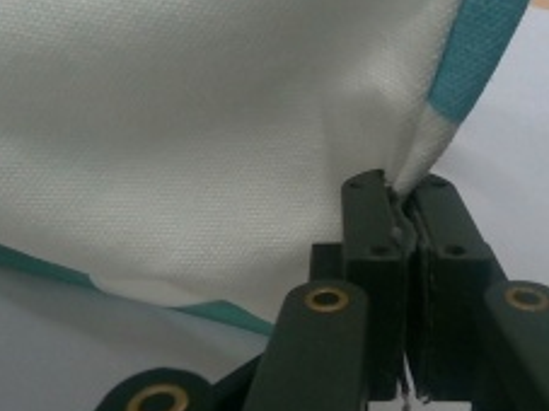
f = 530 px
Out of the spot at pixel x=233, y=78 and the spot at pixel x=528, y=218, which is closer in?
The spot at pixel x=233, y=78
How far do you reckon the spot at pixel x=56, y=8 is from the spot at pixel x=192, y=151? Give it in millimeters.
46 mm
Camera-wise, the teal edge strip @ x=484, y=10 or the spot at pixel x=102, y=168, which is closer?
The teal edge strip @ x=484, y=10
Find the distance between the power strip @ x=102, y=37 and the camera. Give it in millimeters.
I can't answer that: there isn't a power strip in the photo.
